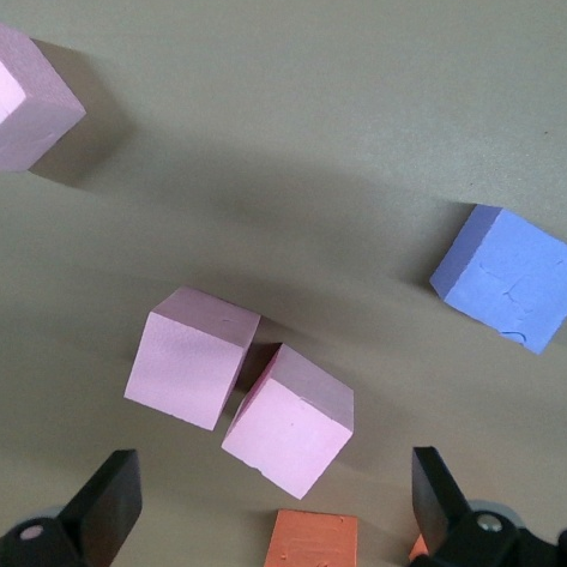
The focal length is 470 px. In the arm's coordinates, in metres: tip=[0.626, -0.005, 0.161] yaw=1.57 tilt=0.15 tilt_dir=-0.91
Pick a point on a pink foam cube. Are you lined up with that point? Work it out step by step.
Pink foam cube: pixel (293, 424)
Where the gripper would land: (317, 321)
Error right in the picture ≈ -0.010 m
Error up in the picture ≈ -0.048 m
Picture right, in the arm's axes = (cos(yaw), sin(yaw)) = (cos(1.57), sin(1.57)) = (0.001, 1.000)
Picture up, in the arm's axes = (-sin(yaw), cos(yaw)) = (-1.000, 0.001)
Move = error right × picture right + error up × picture up = -0.010 × (0.001, 1.000) + (-0.048) × (-1.000, 0.001) = (0.048, -0.010) m
Target = tip + move = (0.626, -0.005) + (0.048, -0.010) = (0.674, -0.015) m
Distance to move = √(0.048² + (-0.010)²) = 0.049 m
Lined up (within 0.02 m)? 0.049 ≥ 0.02, so no
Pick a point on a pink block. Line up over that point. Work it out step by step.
Pink block: pixel (199, 335)
Where the gripper would land: (317, 321)
Error right in the picture ≈ -0.063 m
Error up in the picture ≈ 0.009 m (as if seen from straight overhead; perspective puts the point's pixel below the landing spot)
Picture right, in the arm's axes = (cos(yaw), sin(yaw)) = (cos(1.57), sin(1.57)) = (0.001, 1.000)
Picture up, in the arm's axes = (-sin(yaw), cos(yaw)) = (-1.000, 0.001)
Move = error right × picture right + error up × picture up = -0.063 × (0.001, 1.000) + 0.009 × (-1.000, 0.001) = (-0.009, -0.063) m
Target = tip + move = (0.626, -0.005) + (-0.009, -0.063) = (0.617, -0.068) m
Distance to move = √((-0.009)² + (-0.063)²) = 0.064 m
Lined up already (within 0.02 m)? 0.064 ≥ 0.02, so no
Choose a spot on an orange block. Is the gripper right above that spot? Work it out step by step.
Orange block: pixel (311, 542)
Where the gripper would land: (317, 321)
Error right in the picture ≈ -0.004 m
Error up in the picture ≈ -0.157 m
Picture right, in the arm's axes = (cos(yaw), sin(yaw)) = (cos(1.57), sin(1.57)) = (0.001, 1.000)
Picture up, in the arm's axes = (-sin(yaw), cos(yaw)) = (-1.000, 0.001)
Move = error right × picture right + error up × picture up = -0.004 × (0.001, 1.000) + (-0.157) × (-1.000, 0.001) = (0.157, -0.004) m
Target = tip + move = (0.626, -0.005) + (0.157, -0.004) = (0.783, -0.009) m
Distance to move = √(0.157² + (-0.004)²) = 0.157 m
Lined up (within 0.02 m)? 0.157 ≥ 0.02, so no
